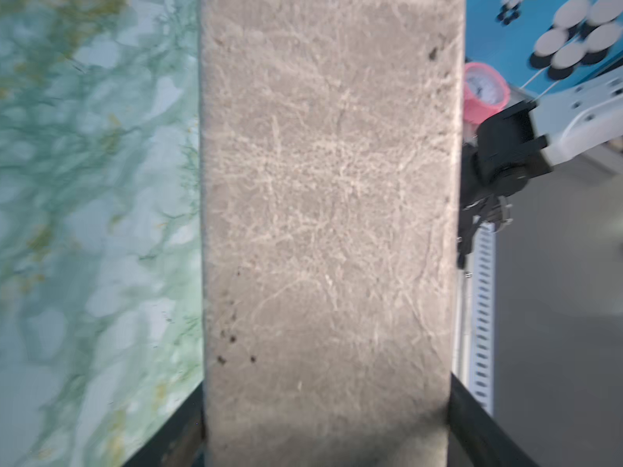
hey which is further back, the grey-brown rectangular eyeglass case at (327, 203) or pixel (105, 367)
Pixel (105, 367)
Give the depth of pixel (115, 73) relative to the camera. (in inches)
Around 12.9 inches
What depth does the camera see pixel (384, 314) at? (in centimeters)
Around 6.6 centimeters
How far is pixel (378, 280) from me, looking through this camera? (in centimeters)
Around 6.3 centimeters
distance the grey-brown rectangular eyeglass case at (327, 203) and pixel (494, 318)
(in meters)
Around 0.448 meters
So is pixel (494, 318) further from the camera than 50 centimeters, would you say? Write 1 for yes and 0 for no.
0
